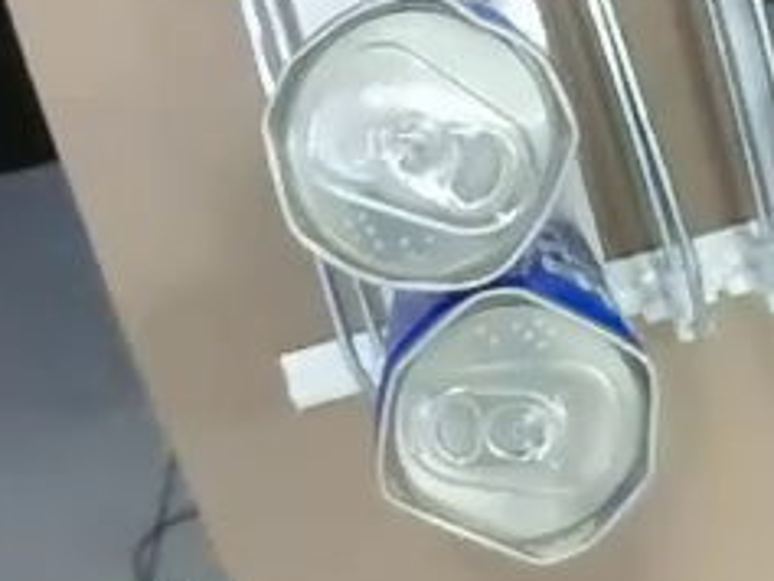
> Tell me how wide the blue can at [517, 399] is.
5.2 cm
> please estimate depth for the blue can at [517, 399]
20.5 cm
